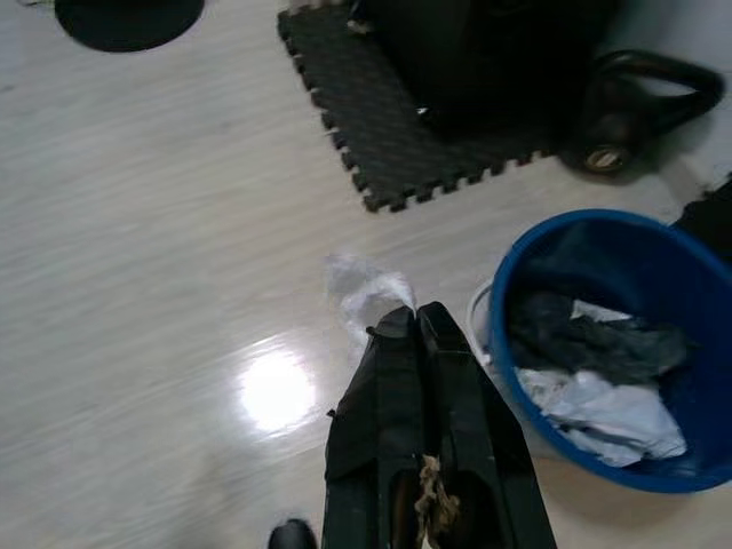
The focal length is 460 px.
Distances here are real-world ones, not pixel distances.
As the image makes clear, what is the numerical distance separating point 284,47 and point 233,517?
93.2cm

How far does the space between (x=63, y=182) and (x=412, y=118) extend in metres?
0.70

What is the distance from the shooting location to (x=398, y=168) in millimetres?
891

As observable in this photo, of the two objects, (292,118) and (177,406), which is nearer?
(177,406)

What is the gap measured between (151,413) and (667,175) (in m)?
1.03

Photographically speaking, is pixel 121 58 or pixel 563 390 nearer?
pixel 563 390

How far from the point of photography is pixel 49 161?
0.92 m

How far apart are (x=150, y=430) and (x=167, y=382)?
7.5 cm

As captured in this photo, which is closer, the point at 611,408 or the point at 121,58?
the point at 611,408

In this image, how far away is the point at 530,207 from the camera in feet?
2.88

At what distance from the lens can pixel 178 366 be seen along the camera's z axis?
752 mm

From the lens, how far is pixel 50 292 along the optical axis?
82.5cm

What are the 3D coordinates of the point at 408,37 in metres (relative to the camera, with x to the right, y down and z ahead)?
(0.083, -0.435, 0.865)

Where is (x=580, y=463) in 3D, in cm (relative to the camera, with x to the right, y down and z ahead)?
(20.8, 18.9, 44.0)

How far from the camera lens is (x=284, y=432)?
0.70 metres

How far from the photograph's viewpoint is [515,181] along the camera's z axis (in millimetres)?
897

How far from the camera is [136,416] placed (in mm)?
716
